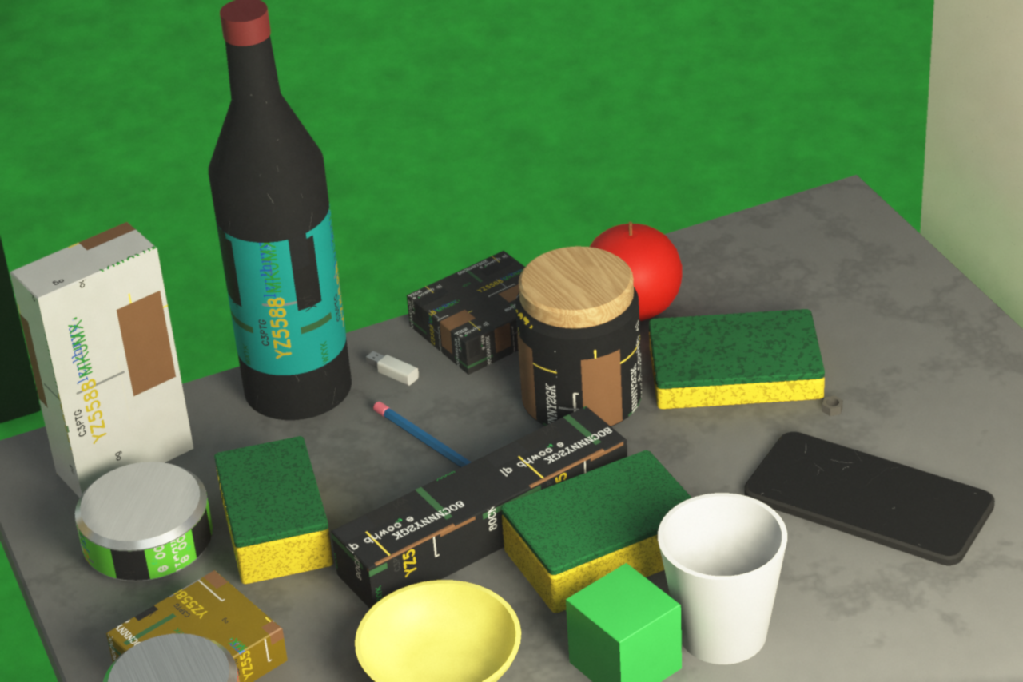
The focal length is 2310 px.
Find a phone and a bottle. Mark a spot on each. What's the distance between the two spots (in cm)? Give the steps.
Phone: pixel (871, 497), depth ≈ 148.9 cm
Bottle: pixel (276, 235), depth ≈ 150.6 cm
Offset in the image plane ≈ 42.0 cm
Depth offset = 150.6 − 148.9 = 1.7 cm
Distance = √(offset in the image plane² + depth offset²) = √(42.0² + 1.7²) = 42.0 cm
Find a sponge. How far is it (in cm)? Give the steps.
Location: (591, 526)
Opposite edges: (515, 564), (689, 494)
Apparent span = √((689 − 515)² + (564 − 494)²) = 188 px
Real span ≈ 11.8 cm
Depth = focal length × real span ÷ apparent span = 2310 × 11.8 ÷ 188 = 145.0 cm
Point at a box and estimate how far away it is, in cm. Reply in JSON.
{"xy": [212, 620], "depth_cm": 140.5}
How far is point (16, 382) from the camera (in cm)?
292.4
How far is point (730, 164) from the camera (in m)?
3.334
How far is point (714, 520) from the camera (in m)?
1.399
